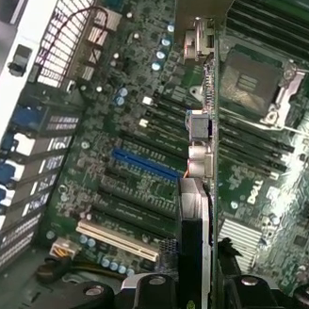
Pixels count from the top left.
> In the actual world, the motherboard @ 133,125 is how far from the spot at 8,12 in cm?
16.8 cm
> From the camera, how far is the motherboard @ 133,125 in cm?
38.0 cm
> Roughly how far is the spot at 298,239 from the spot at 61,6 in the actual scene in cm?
31.1 cm
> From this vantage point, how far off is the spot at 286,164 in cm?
37.3 cm
